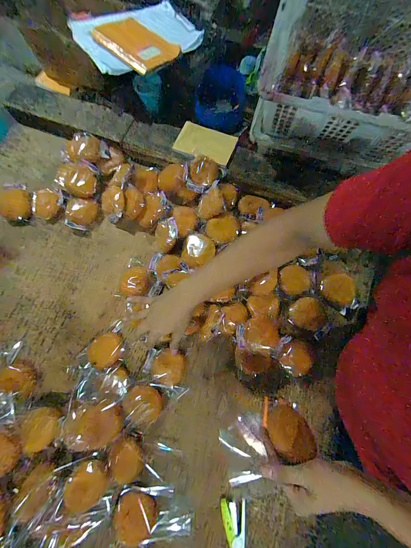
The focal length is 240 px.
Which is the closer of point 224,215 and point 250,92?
point 224,215

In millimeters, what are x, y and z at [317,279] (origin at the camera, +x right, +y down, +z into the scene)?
(297, 11, 633)

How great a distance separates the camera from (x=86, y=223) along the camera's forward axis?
2.255 ft

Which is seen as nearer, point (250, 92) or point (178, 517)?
point (178, 517)

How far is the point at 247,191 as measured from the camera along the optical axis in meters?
0.68

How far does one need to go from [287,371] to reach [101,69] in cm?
89.8

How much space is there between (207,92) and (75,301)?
2.355ft

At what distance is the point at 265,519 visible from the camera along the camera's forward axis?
0.52 meters

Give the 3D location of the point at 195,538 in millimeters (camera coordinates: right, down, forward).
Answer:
(-18, 521, 490)

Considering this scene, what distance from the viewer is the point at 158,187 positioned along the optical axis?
673mm

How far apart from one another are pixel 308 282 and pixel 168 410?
463 mm

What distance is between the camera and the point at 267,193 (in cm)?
67.8

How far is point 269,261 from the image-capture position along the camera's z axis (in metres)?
0.65

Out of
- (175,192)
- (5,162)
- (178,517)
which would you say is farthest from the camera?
(5,162)

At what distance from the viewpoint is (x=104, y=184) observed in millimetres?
692

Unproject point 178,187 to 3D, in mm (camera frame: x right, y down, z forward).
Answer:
(-72, -244, 677)

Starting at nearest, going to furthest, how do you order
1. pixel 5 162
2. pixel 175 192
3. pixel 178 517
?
pixel 178 517, pixel 175 192, pixel 5 162

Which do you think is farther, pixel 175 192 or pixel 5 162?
pixel 5 162

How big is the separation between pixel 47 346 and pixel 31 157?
600mm

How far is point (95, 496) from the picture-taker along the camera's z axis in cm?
49.4

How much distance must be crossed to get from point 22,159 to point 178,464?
0.98 meters

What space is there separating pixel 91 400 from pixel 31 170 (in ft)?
2.32

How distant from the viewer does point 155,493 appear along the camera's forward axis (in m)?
0.50
